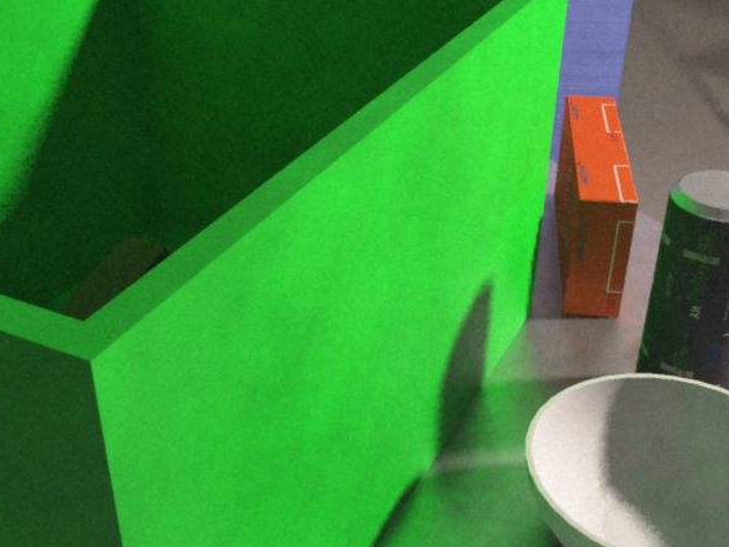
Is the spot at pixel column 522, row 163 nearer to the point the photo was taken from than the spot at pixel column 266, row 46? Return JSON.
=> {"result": true}
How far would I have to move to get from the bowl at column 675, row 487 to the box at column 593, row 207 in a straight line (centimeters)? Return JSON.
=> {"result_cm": 18.2}
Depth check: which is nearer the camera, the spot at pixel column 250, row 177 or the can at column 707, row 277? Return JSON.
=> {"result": "can at column 707, row 277"}
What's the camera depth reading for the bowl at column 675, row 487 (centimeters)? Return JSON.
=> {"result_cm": 51.1}
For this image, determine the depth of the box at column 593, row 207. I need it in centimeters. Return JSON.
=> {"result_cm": 61.4}
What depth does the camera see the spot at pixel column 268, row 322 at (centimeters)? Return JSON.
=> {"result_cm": 32.0}
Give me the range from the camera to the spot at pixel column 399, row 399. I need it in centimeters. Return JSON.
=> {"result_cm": 45.8}
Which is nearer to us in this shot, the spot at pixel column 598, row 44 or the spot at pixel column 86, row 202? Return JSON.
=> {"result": "spot at pixel column 86, row 202"}
